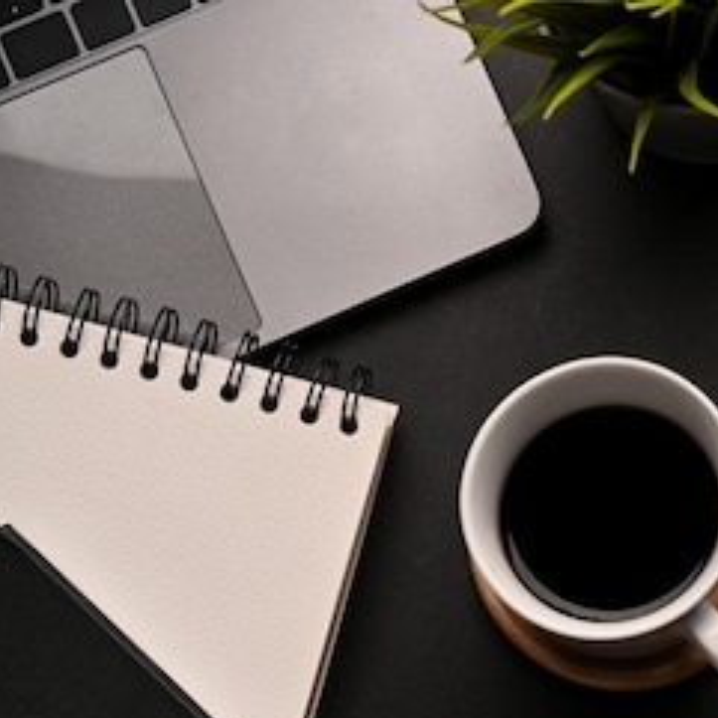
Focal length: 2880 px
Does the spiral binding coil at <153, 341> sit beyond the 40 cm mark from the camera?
yep

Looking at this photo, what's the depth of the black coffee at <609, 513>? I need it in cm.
approx. 84.7 cm

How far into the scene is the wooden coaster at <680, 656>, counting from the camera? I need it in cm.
approx. 86.5 cm

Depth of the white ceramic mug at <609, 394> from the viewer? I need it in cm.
approx. 83.1 cm

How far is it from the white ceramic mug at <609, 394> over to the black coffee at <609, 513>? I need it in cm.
approx. 3.8 cm

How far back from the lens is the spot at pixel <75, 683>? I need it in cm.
approx. 86.4 cm

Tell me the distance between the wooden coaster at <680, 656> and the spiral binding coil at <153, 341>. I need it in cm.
approx. 18.6 cm

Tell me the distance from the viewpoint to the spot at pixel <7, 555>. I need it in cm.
approx. 86.6 cm

